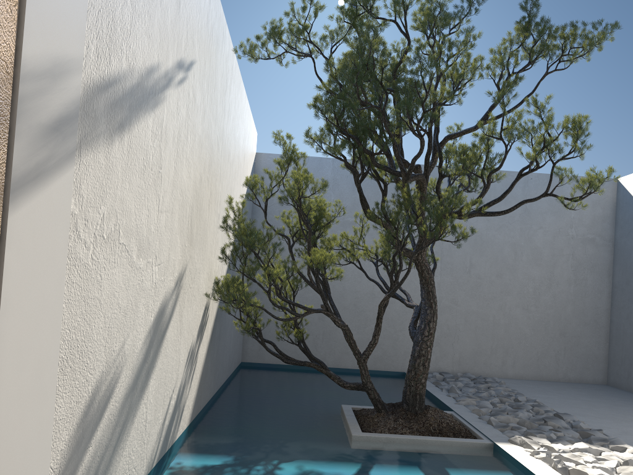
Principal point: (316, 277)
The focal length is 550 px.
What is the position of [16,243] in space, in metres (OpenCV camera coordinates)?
(-0.74, -0.08, 1.34)

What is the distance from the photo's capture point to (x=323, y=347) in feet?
23.5

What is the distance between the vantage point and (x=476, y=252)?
23.8ft

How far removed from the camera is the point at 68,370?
1.71 m

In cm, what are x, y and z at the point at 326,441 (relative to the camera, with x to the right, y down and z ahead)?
(7, 113, 376)

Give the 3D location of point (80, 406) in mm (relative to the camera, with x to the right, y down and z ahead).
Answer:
(-789, 433, 1830)

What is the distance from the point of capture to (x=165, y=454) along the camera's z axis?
3124 mm

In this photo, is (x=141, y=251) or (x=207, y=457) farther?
(x=207, y=457)

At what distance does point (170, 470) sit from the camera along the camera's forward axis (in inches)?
118

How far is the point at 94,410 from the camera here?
1964 mm

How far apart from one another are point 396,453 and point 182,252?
189 cm

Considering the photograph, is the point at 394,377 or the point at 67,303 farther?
the point at 394,377

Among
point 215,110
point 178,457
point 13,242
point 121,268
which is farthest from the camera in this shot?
point 215,110

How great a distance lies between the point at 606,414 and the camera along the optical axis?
516cm

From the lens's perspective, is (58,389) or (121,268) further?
(121,268)

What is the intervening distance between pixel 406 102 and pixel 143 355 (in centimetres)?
201

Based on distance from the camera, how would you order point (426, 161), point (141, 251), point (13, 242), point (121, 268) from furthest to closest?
point (426, 161), point (141, 251), point (121, 268), point (13, 242)

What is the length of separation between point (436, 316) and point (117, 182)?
9.44 feet

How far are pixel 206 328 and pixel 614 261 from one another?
5710 mm

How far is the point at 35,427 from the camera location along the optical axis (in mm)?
1514

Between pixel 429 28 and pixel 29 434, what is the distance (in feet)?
12.0

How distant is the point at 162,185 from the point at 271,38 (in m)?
1.71

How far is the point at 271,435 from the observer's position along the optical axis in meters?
3.83
